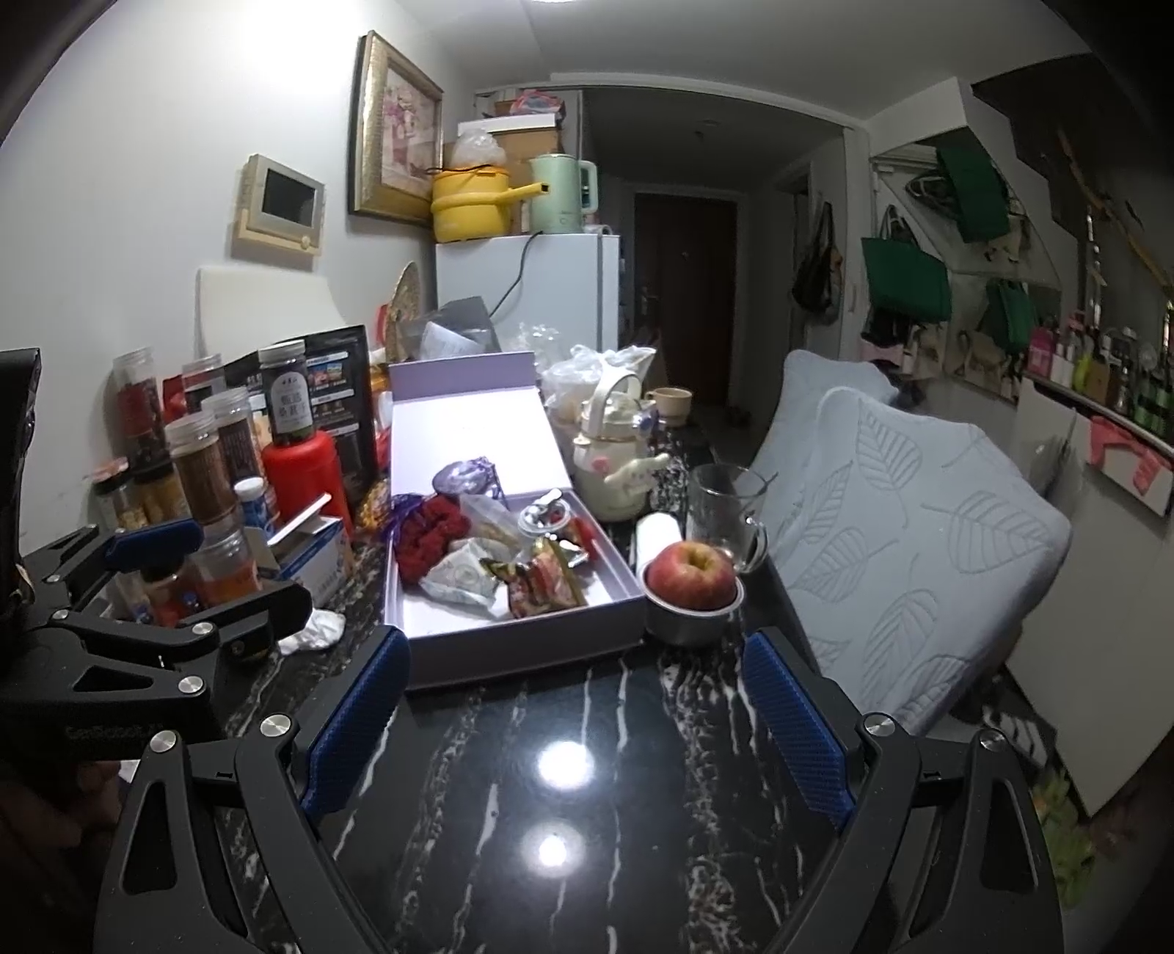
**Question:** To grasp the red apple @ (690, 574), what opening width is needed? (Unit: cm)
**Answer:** It's about 8.0 cm across.

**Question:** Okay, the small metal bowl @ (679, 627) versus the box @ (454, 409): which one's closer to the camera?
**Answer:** The small metal bowl.

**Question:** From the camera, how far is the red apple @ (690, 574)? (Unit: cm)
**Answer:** It's 36.3 cm away.

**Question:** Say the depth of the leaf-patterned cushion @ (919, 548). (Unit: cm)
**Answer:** Close to 39.7 cm.

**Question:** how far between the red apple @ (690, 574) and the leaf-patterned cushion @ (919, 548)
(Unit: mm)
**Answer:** My estimate is 289 mm.

